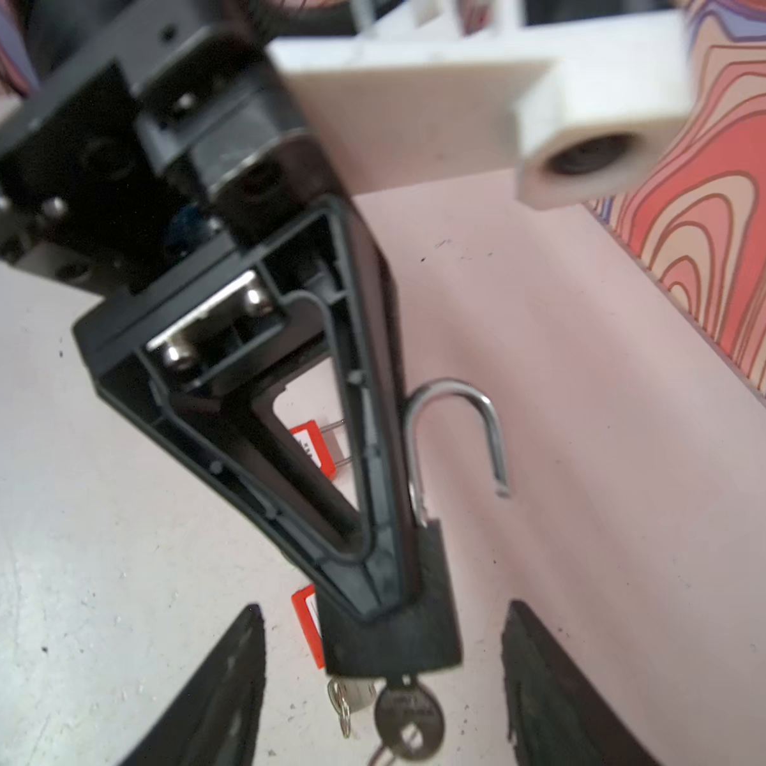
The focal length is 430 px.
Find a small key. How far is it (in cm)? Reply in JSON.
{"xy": [408, 713], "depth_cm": 9.6}
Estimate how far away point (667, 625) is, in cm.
28.9
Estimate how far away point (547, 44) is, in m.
0.085
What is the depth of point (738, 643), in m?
0.291
